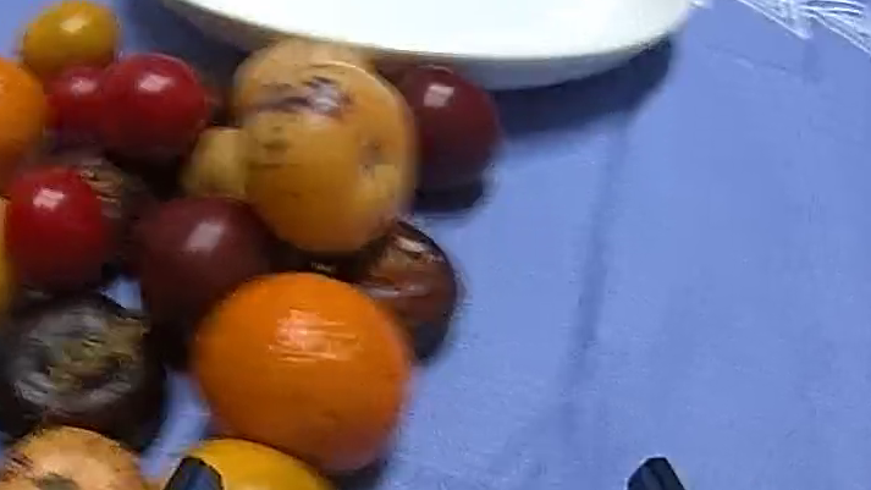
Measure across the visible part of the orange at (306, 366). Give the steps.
Actual size: about 4.6 cm
Opposite edges: (202, 325), (404, 405)
Apparent size = sqrt((404 - 202)^2 + (405 - 325)^2) = 217 px
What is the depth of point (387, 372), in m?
0.150
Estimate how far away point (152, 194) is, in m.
0.204
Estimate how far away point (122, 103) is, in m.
0.191
